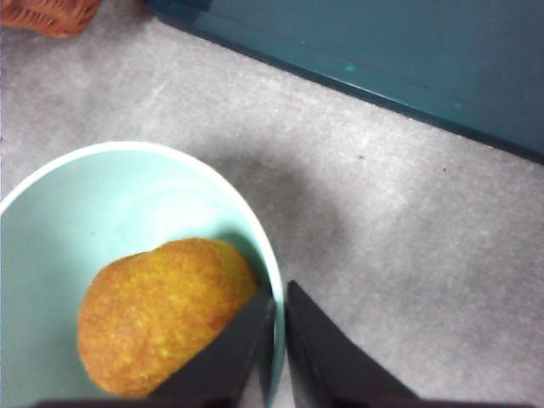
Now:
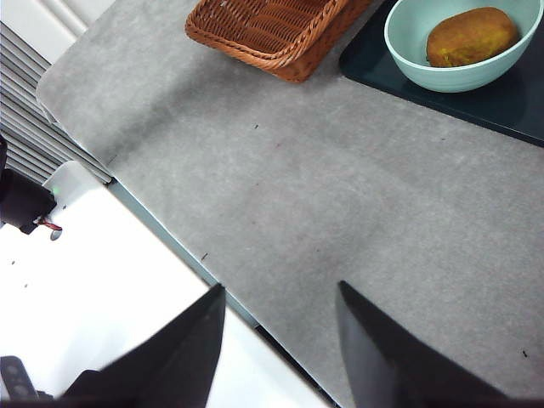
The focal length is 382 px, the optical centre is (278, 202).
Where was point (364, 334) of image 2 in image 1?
on the gripper
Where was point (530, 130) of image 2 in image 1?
[530, 133]
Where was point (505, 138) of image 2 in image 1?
[479, 149]
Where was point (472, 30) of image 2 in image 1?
out of view
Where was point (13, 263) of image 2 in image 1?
out of view
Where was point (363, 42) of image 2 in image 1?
out of view
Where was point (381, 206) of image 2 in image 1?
hidden
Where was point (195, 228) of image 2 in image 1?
out of view
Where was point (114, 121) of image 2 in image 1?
out of view
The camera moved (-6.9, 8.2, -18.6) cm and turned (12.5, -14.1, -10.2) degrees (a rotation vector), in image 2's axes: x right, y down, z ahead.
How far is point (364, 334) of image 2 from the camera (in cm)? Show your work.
Same point in image 1: it moves with the camera, so can't triangulate
Estimated depth ≈ 9.1 cm
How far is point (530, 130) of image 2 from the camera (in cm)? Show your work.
Same point in image 1: (530, 133)
Lens distortion: small
Without the rotation = (530, 133) rotated by (-12.5, 14.1, 10.2) degrees = (696, 277)
Shift in x = 696 − 530 = 166 px
Pixels from centre = 696 − 278 = 418 px
Depth = (focal length × move right − pixels from centre × move ahead) / shift = (382 × (-6.9) − 418 × (-18.6)) / 166 = (-2635.8 − (-7774.8)) / 166 = 5139 / 166 = 31.0 cm
